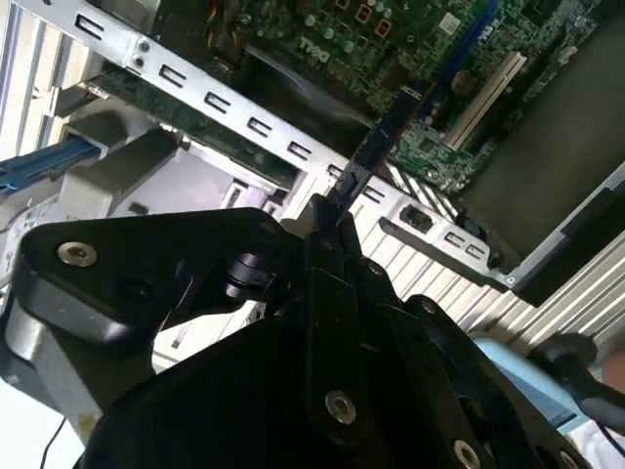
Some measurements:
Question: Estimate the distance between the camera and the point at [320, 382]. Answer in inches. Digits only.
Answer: 2.6

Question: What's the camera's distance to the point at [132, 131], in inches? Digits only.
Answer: 13.6

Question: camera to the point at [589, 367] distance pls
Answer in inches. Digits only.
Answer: 19.1

